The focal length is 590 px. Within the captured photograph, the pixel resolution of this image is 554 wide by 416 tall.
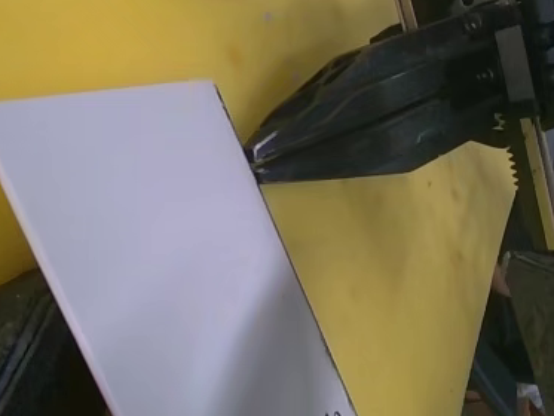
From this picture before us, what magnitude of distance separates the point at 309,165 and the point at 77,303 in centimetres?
7.0

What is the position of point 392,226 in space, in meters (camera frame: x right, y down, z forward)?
(0.038, 0.006, 0.195)

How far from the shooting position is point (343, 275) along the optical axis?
155 millimetres

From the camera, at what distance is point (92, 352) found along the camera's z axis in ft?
0.209

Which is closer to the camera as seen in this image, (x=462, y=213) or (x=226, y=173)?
(x=226, y=173)

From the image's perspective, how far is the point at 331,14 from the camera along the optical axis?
19.8 centimetres

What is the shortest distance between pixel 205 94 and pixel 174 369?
5.5 centimetres

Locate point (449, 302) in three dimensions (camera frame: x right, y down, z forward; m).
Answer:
(0.065, 0.036, 0.223)

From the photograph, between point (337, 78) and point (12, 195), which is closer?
point (12, 195)

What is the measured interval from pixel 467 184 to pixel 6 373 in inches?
10.10

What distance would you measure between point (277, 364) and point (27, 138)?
54 mm

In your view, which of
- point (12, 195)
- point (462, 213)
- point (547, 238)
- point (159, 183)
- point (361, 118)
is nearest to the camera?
point (12, 195)

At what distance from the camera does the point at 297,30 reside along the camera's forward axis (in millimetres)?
173

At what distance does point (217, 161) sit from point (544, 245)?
0.349 feet

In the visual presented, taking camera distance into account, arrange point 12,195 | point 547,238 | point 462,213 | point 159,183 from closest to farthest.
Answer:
point 12,195, point 159,183, point 547,238, point 462,213

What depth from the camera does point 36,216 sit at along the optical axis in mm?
64

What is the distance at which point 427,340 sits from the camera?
0.193 m

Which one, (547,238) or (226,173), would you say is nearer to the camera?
(226,173)

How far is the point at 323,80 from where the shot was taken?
131 millimetres

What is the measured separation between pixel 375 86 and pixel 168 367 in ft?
0.267

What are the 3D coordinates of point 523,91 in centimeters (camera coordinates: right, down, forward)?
(6.2, -3.0, 15.0)

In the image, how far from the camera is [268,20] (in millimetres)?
159

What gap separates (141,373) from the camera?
0.068 metres
